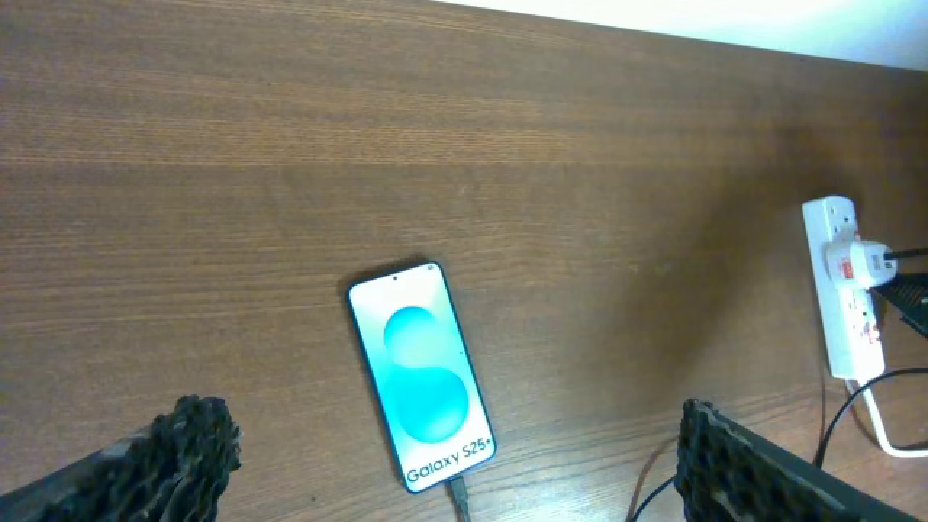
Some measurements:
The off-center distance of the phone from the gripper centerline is 3.8 centimeters left.
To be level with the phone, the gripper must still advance 21.6 centimeters.
